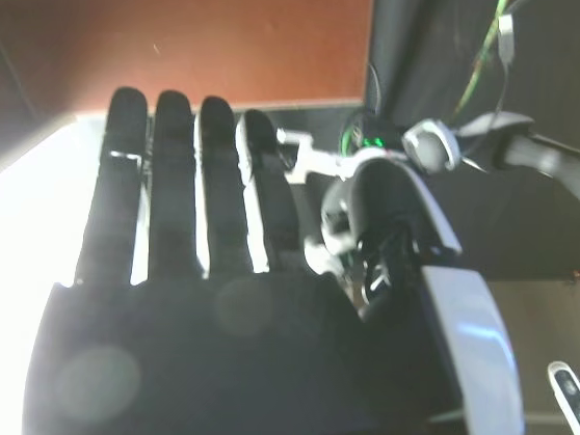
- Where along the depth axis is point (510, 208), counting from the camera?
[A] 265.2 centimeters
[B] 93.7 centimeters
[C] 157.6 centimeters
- B
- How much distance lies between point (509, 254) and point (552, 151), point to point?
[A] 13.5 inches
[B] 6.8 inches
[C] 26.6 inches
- C
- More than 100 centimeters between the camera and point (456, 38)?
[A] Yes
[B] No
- B
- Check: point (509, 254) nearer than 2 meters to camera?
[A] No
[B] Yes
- B
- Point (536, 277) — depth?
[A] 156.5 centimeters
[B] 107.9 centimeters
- B
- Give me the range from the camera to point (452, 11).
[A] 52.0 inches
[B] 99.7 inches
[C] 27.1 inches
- C
